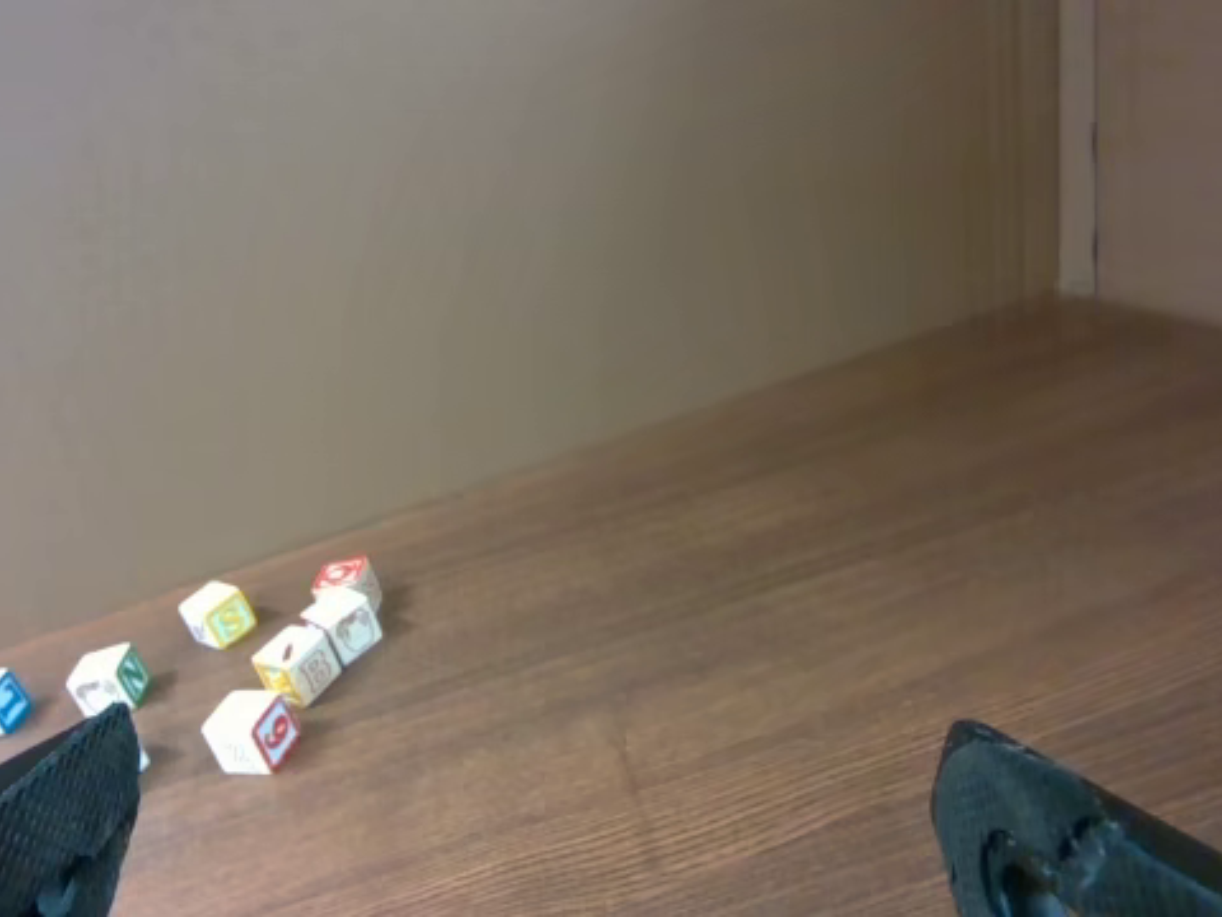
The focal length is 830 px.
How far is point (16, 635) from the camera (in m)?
0.624
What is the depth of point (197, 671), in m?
0.513
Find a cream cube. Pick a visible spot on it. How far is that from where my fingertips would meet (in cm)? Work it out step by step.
Where the fingertips would meet: pixel (534, 760), depth ≈ 9.5 cm
Cream cube: pixel (248, 729), depth ≈ 39.7 cm
Ahead = object depth − fingertip depth = 39.7 − 9.5 = 30.2 cm
Right of the fingertips ≈ -13.9 cm
Down from the fingertips ≈ 9.7 cm
Straight-line distance = √(ahead² + right² + down²) = √(30.2² + (-13.9)² + 9.7²) = 34.6 cm
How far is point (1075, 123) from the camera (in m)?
0.619
